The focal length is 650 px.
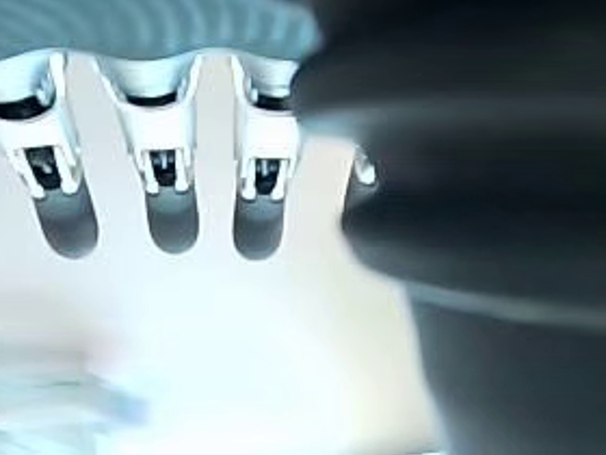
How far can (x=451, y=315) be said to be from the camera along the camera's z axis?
74 mm

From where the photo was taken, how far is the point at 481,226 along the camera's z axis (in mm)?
65

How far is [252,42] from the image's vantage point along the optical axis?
0.306ft

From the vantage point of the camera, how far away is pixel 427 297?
0.075 metres

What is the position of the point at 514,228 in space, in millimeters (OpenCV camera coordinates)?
(19, 0, 64)

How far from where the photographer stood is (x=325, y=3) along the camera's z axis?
0.231 feet

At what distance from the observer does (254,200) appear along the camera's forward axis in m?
0.159

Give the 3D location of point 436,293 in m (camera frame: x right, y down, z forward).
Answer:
(0.014, 0.007, 0.071)

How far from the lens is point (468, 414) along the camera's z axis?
7.6cm

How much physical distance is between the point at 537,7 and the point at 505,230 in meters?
0.019

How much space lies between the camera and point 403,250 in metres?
0.070

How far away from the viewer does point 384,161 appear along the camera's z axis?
73 millimetres

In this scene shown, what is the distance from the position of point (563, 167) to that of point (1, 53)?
0.076 meters

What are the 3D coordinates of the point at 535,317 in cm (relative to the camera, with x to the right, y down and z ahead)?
(2.2, 0.9, 6.8)
